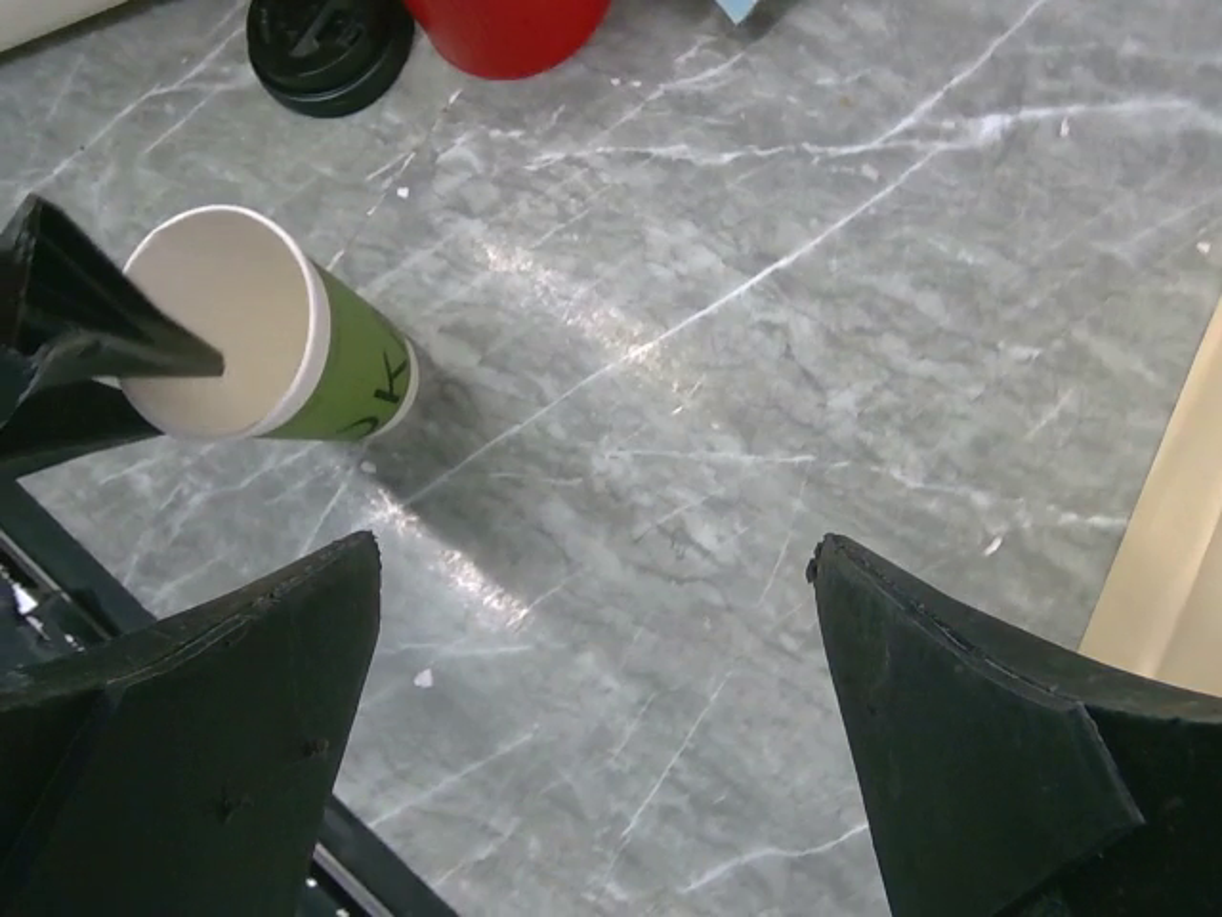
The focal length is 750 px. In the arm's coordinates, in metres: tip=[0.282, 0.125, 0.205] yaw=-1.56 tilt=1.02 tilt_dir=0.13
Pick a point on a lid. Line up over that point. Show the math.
Lid: at (325, 50)
Where the gripper would land: (701, 550)
Gap right in the image ≈ -0.185 m
Gap up in the image ≈ 0.251 m
Image right, in the arm's axes = (cos(yaw), sin(yaw)) = (cos(-1.56), sin(-1.56)) = (0.011, -1.000)
Image up, in the arm's axes = (-sin(yaw), cos(yaw)) = (1.000, 0.011)
Move = gap right × image right + gap up × image up = -0.185 × (0.011, -1.000) + 0.251 × (1.000, 0.011) = (0.249, 0.188) m
Goal = tip + move = (0.282, 0.125) + (0.249, 0.188) = (0.531, 0.313) m
Length of the move = √(0.249² + 0.188²) = 0.312 m
Lined up before the move (within 0.02 m)? 0.312 ≥ 0.02, so no
